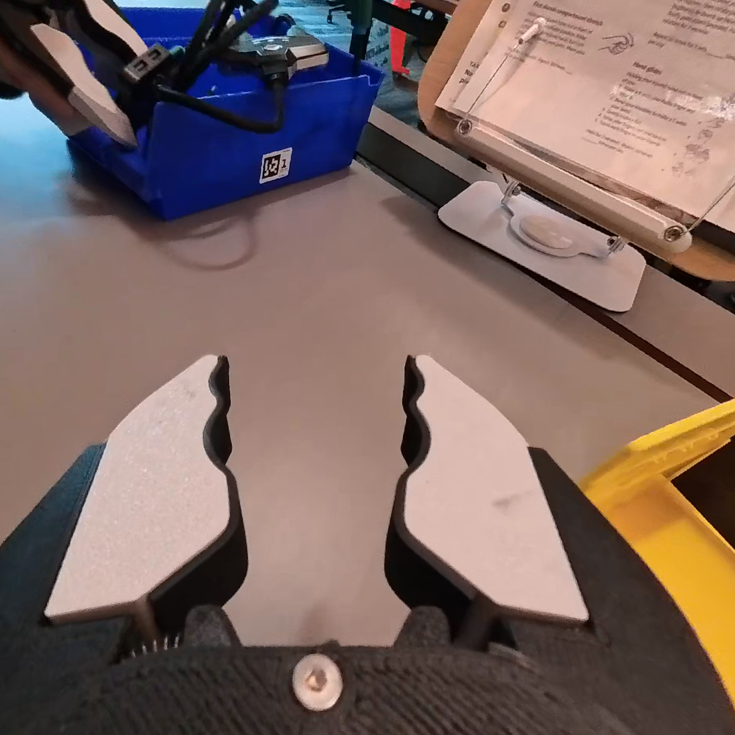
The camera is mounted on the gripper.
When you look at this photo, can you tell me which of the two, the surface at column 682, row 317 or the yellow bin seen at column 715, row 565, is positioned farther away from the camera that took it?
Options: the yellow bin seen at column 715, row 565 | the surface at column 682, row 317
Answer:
the surface at column 682, row 317
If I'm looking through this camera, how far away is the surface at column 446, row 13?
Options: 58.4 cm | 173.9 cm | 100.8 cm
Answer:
173.9 cm
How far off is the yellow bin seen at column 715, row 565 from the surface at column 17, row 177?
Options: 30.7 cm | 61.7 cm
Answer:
61.7 cm
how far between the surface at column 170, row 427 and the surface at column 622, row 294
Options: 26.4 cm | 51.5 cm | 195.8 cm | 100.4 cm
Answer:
51.5 cm
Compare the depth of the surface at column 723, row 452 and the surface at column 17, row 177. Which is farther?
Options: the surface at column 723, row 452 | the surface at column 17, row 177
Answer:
the surface at column 17, row 177
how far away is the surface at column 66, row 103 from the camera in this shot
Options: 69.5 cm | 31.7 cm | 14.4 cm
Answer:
31.7 cm
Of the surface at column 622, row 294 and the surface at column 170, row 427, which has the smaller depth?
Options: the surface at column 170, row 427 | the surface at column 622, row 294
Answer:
the surface at column 170, row 427
